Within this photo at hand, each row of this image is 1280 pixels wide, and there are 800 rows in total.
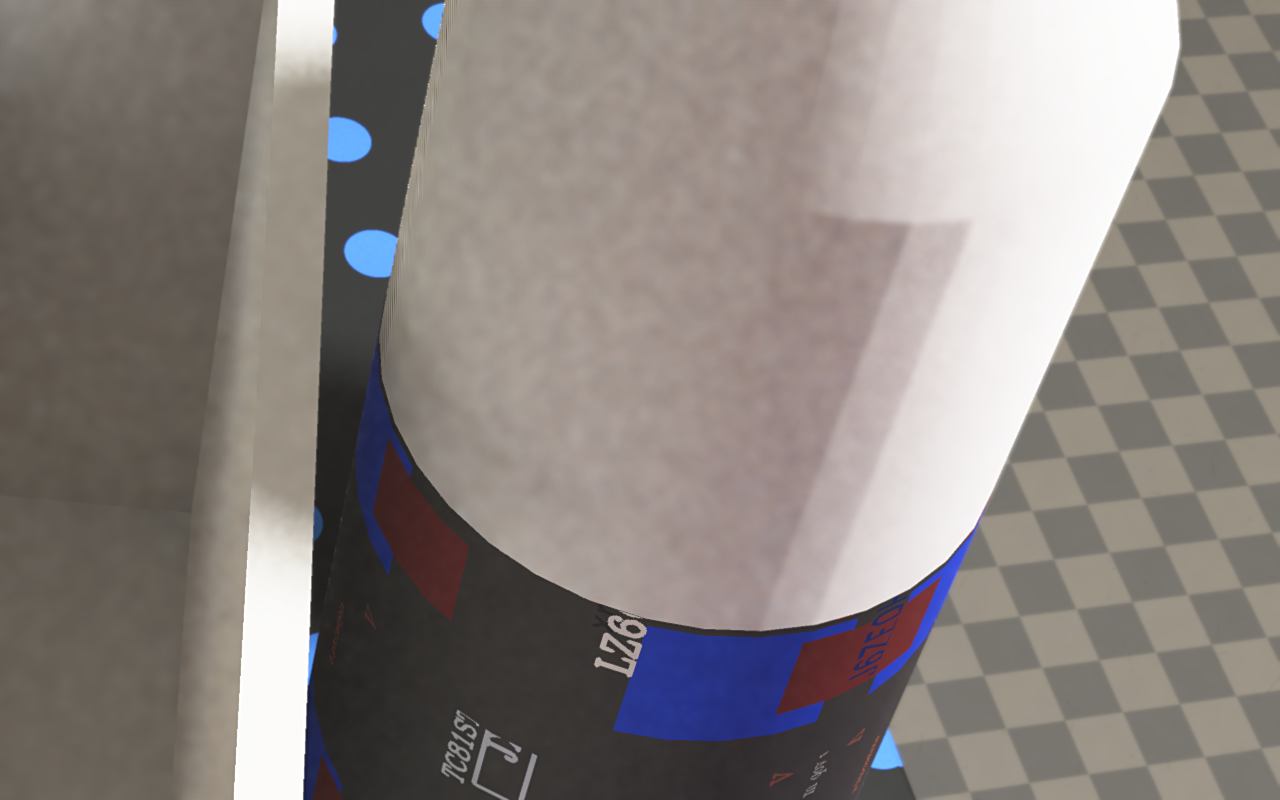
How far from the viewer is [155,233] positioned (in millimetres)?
540

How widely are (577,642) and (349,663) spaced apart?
5.7cm

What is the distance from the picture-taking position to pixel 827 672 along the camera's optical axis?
0.42m

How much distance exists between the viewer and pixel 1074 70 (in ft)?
1.17

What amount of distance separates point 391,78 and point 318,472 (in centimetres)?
11.3

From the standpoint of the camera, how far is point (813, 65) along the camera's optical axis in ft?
1.14

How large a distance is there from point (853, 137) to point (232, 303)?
0.18 m

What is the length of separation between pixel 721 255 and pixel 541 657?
83mm

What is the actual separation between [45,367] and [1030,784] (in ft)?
3.39

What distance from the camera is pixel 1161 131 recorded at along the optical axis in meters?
1.87

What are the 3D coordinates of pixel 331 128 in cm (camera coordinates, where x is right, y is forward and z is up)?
(-6.6, 67.6, 5.8)

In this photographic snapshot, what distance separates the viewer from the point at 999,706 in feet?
5.13

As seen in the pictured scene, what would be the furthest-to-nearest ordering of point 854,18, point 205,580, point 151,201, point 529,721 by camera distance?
point 151,201 > point 205,580 > point 529,721 > point 854,18

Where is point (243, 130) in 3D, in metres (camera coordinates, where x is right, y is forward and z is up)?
(-0.065, 0.522, 0.044)

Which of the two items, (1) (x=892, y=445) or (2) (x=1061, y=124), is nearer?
(2) (x=1061, y=124)

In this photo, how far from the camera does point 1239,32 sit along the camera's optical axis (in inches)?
76.37

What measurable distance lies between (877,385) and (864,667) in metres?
0.07

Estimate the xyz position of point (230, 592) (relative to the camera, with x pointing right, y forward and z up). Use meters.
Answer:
(-0.054, 0.417, -0.025)

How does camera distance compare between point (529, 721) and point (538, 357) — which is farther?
point (529, 721)

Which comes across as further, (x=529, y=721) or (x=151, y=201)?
(x=151, y=201)

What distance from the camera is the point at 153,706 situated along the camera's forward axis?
1.863ft

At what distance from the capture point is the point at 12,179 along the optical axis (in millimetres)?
529

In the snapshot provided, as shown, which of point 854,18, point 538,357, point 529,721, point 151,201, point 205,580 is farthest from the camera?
point 151,201
